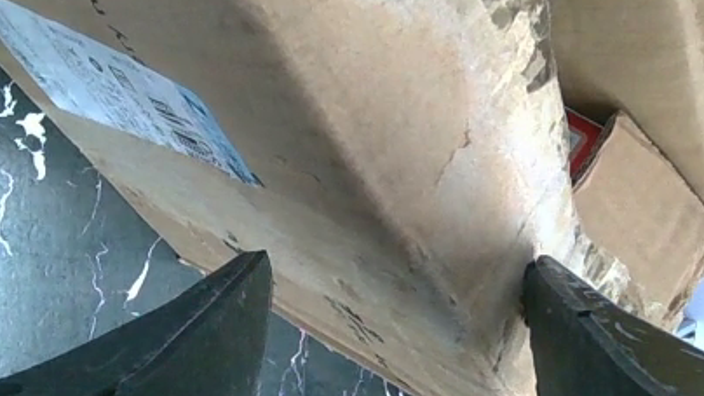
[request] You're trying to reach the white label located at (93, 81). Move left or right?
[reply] left
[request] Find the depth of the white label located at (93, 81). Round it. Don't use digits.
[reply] seventeen centimetres
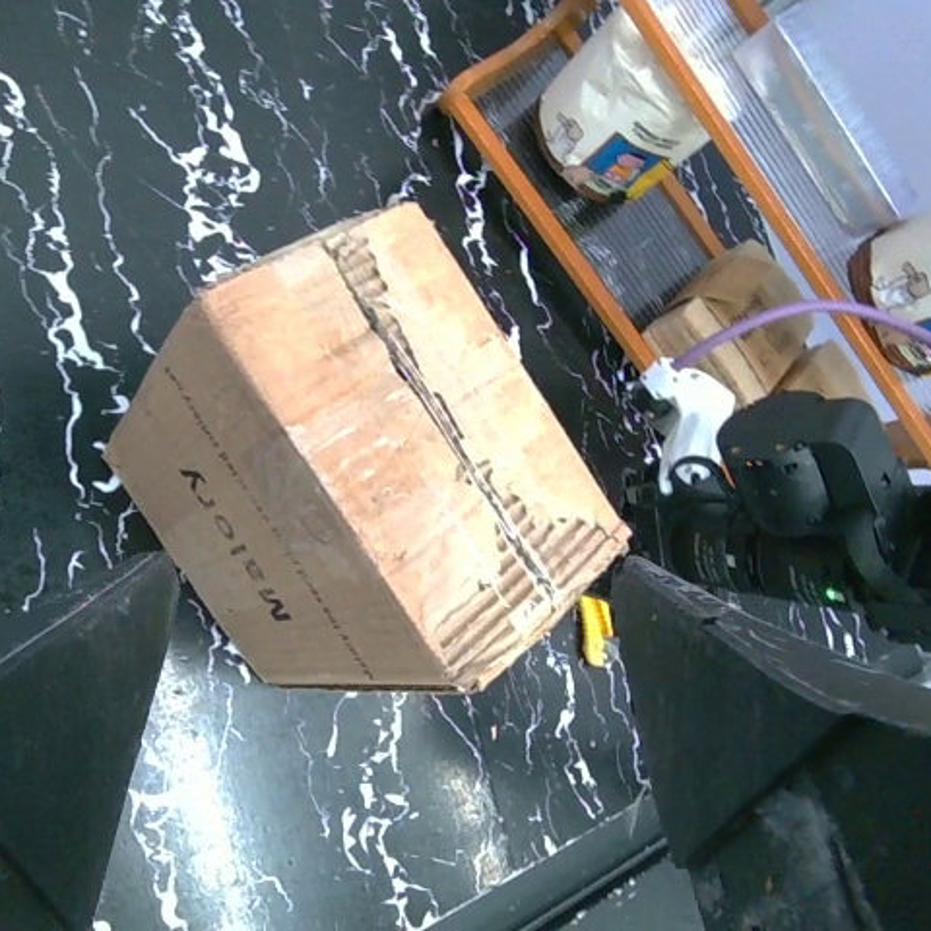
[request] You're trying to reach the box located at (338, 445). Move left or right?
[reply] left
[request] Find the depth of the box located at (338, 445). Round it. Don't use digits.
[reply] twenty-six centimetres
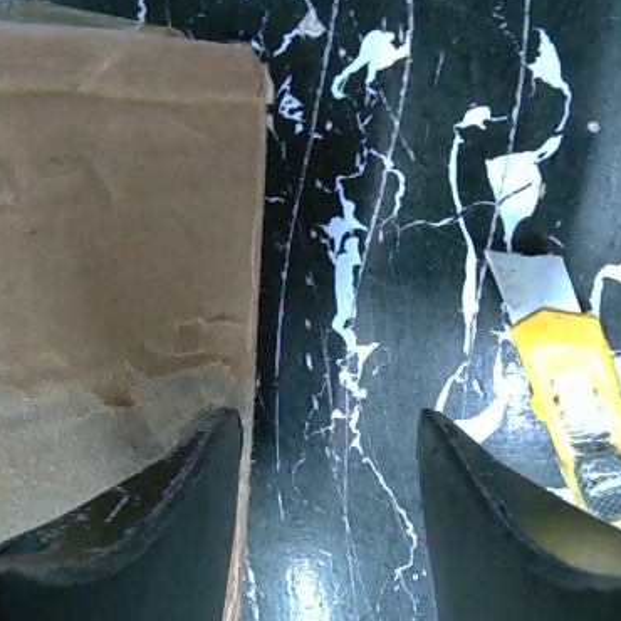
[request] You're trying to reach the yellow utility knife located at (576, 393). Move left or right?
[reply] right
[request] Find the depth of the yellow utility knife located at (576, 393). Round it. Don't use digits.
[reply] eighteen centimetres
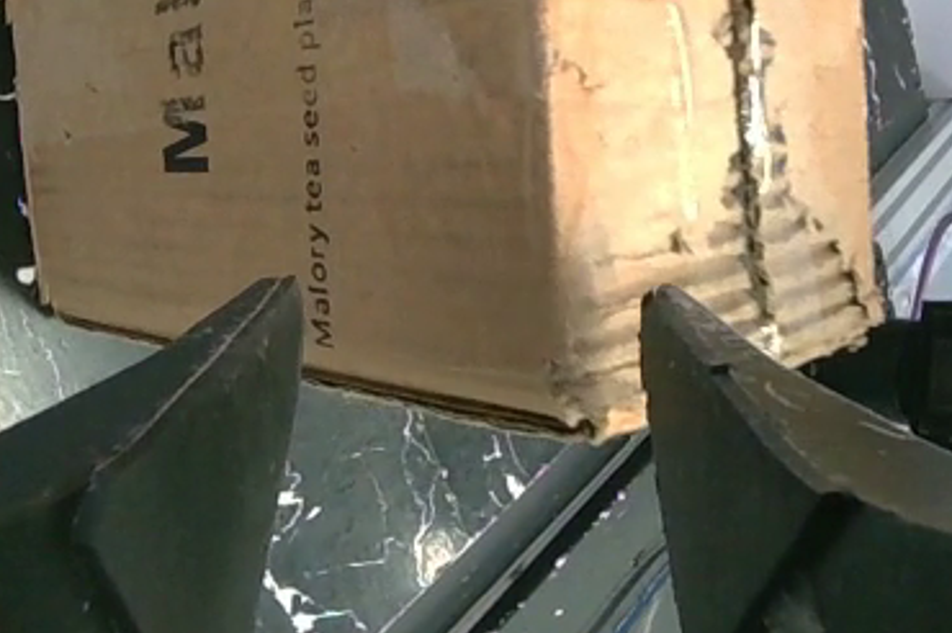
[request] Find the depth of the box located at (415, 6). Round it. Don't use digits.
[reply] seventeen centimetres
